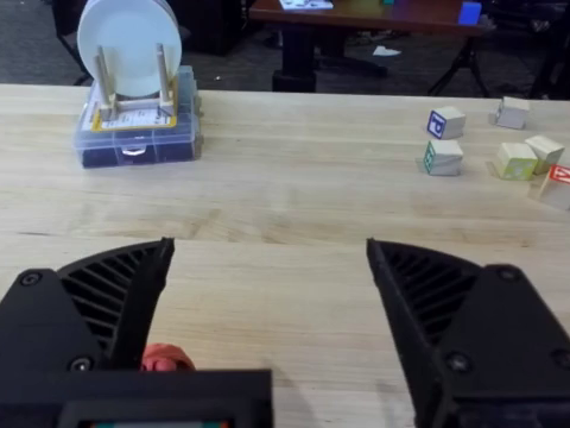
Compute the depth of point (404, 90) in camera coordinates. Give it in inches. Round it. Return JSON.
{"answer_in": 93}
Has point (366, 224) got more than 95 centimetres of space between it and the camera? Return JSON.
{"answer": false}
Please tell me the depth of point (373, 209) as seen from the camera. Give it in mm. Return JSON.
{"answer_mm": 443}
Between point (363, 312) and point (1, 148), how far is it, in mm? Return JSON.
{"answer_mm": 460}
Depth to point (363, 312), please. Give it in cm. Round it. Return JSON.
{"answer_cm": 35}
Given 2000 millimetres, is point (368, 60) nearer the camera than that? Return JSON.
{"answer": false}
